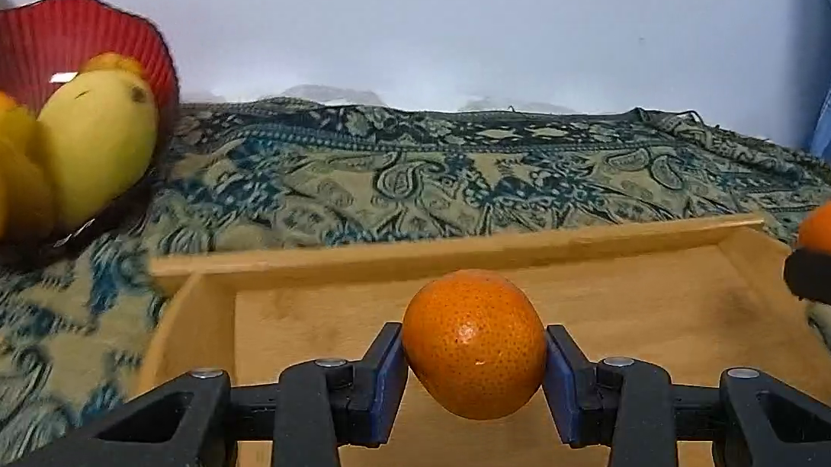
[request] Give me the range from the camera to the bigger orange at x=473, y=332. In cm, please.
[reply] Maybe 13.3 centimetres.
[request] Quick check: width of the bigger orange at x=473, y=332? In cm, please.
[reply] Around 3.3 centimetres, I'd say.
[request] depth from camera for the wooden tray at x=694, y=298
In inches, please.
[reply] Looks like 12.6 inches.
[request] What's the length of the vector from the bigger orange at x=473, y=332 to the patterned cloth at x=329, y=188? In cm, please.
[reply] Looks like 26.1 centimetres.
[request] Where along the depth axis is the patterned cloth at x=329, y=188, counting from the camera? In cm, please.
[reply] Roughly 37.1 centimetres from the viewpoint.
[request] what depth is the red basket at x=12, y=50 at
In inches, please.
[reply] Its depth is about 13.0 inches.
